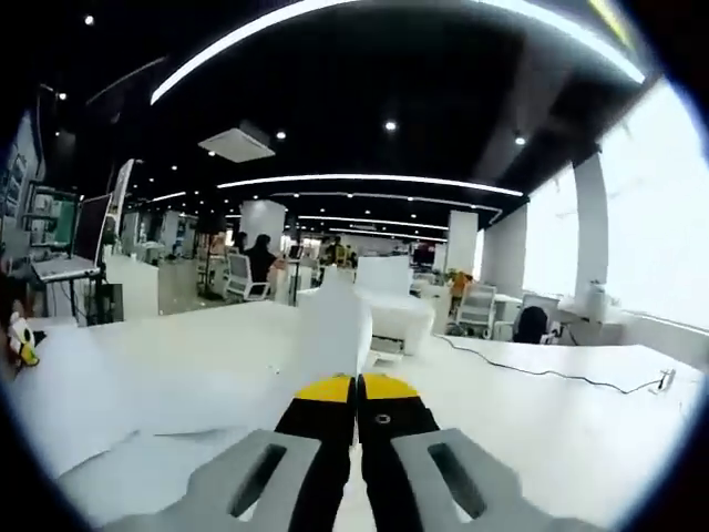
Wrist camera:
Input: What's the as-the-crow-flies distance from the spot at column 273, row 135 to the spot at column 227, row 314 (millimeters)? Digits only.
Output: 3150
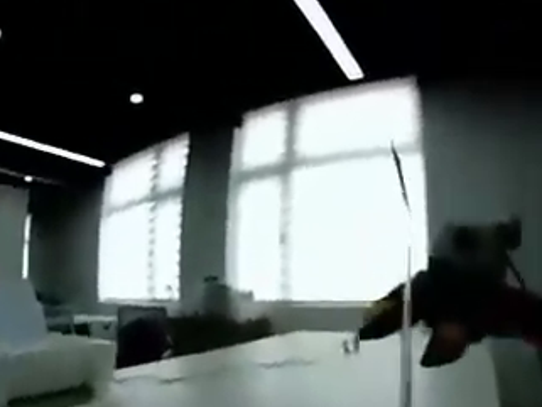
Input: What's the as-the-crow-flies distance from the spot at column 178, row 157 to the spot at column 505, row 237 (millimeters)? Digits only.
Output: 3825
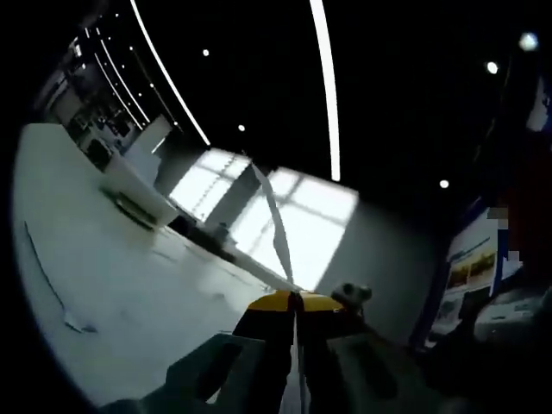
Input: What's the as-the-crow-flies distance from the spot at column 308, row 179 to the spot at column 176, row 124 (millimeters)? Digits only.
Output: 4319
